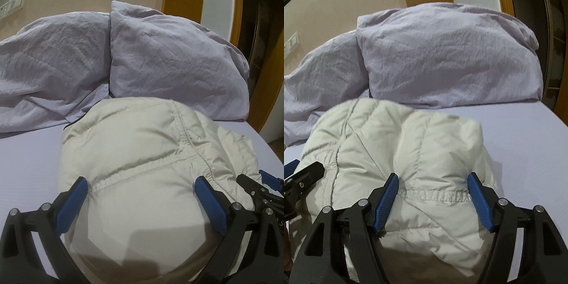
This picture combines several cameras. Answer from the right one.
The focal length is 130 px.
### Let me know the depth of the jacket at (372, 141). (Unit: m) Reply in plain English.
The jacket at (372, 141) sits about 0.129m away.

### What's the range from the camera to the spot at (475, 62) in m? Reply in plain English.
Around 0.273m.

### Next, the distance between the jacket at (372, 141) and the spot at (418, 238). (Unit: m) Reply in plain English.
About 0.098m, straight-line.

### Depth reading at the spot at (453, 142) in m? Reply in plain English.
It's roughly 0.119m from the lens.

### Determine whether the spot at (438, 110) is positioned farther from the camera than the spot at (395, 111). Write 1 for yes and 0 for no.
1

